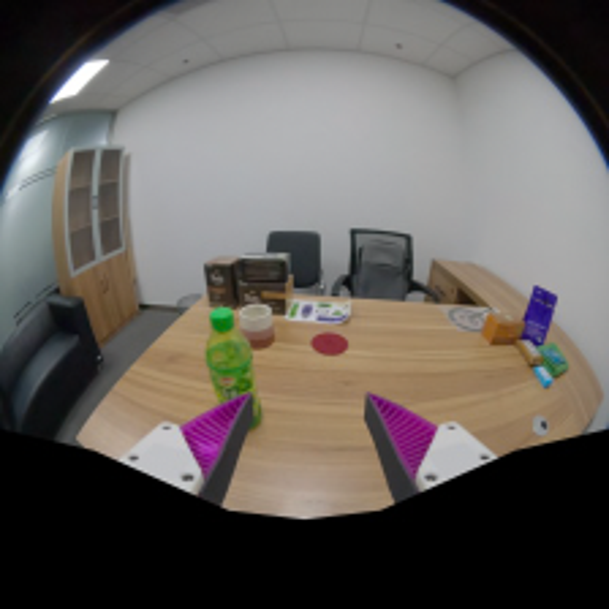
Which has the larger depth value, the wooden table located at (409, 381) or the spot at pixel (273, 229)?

The spot at pixel (273, 229), I'd say.

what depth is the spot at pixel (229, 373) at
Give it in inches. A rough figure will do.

11 in, roughly.

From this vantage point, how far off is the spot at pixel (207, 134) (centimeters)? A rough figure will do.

148 cm.

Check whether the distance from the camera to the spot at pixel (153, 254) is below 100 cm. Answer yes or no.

No

